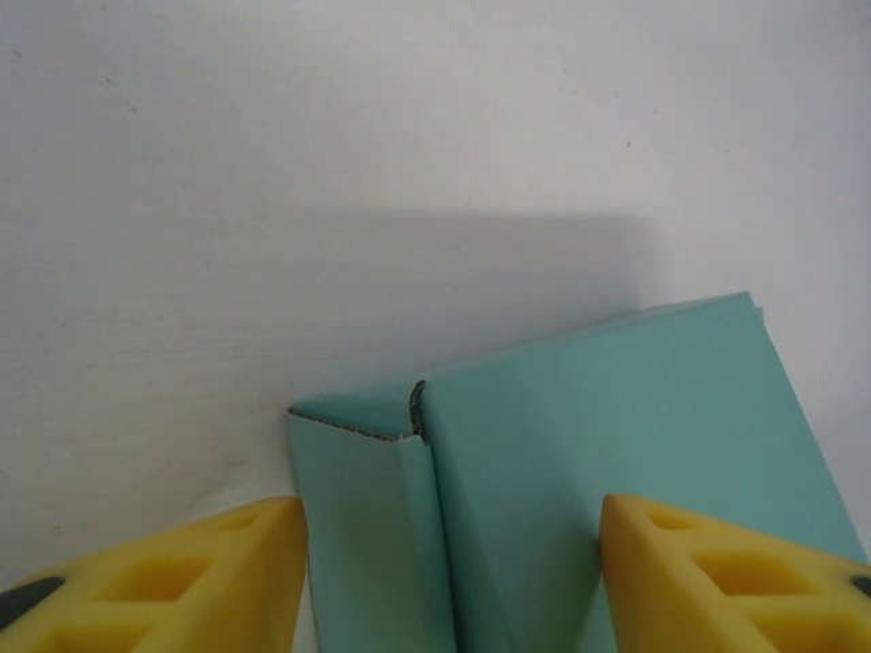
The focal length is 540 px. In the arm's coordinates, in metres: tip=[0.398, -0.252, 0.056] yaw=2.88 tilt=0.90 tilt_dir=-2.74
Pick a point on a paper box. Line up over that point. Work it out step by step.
Paper box: pixel (600, 449)
Where the gripper would land: (442, 524)
Error right in the image ≈ 0.027 m
Error up in the image ≈ 0.011 m
Image right, in the arm's axes = (cos(yaw), sin(yaw)) = (cos(2.88), sin(2.88)) = (-0.966, 0.259)
Image up, in the arm's axes = (-sin(yaw), cos(yaw)) = (-0.259, -0.966)
Move = error right × image right + error up × image up = 0.027 × (-0.966, 0.259) + 0.011 × (-0.259, -0.966) = (-0.029, -0.004) m
Goal = tip + move = (0.398, -0.252) + (-0.029, -0.004) = (0.369, -0.256) m
Length of the move = √((-0.029)² + (-0.004)²) = 0.029 m
Lined up already (within 0.02 m)? 0.029 ≥ 0.02, so no
